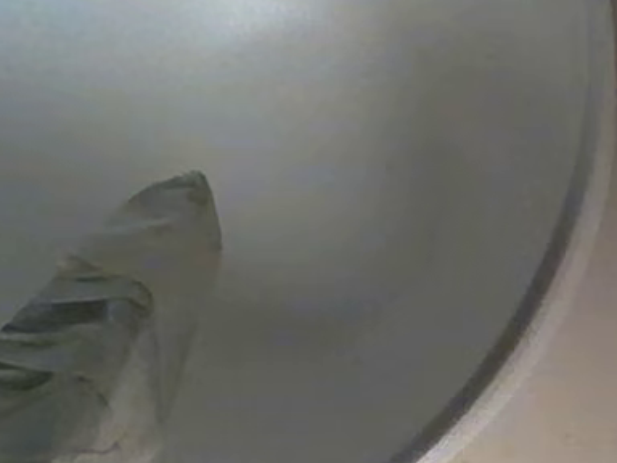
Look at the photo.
<question>If I'm looking through this camera, how far away is the dish at x=161, y=81?
[A] 10.7 centimetres
[B] 28.7 centimetres
[C] 17.5 centimetres</question>
<answer>[C]</answer>
<question>Find the real distance, not the image one, between the dish at x=161, y=81 and the surface at x=347, y=224.
[A] 2.0 centimetres
[B] 3.8 centimetres</question>
<answer>[B]</answer>
<question>Estimate depth: the surface at x=97, y=159.
[A] 11.9 centimetres
[B] 25.0 centimetres
[C] 17.3 centimetres</question>
<answer>[C]</answer>
